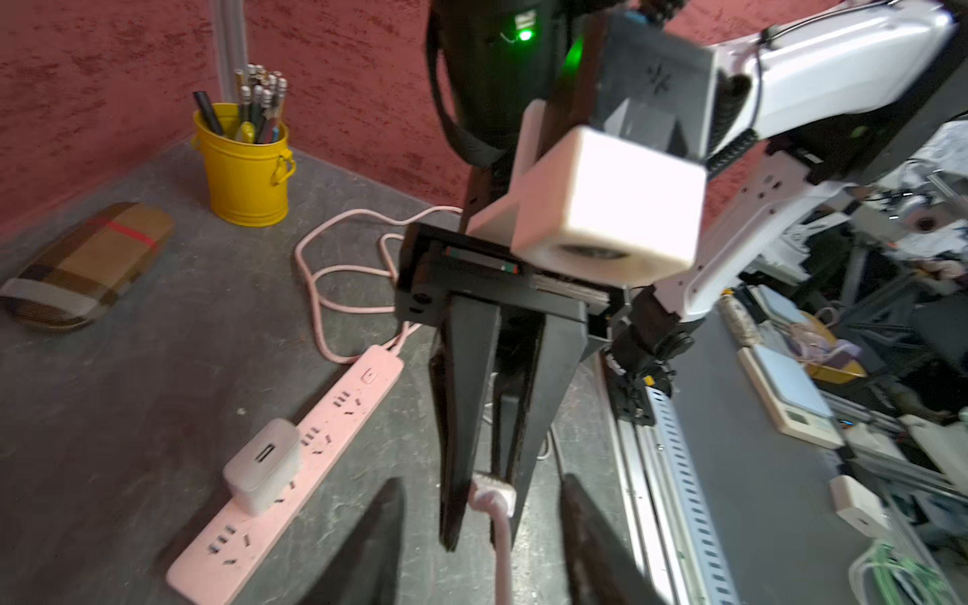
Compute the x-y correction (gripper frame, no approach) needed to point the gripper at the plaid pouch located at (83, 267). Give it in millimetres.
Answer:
375 mm left, 31 mm down
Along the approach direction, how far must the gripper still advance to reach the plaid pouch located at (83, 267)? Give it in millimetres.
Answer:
237 mm
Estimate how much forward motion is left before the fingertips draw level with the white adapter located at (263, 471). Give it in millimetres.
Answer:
94 mm
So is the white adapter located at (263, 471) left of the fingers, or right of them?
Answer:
left
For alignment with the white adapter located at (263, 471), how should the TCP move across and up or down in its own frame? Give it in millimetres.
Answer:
147 mm left, 113 mm down
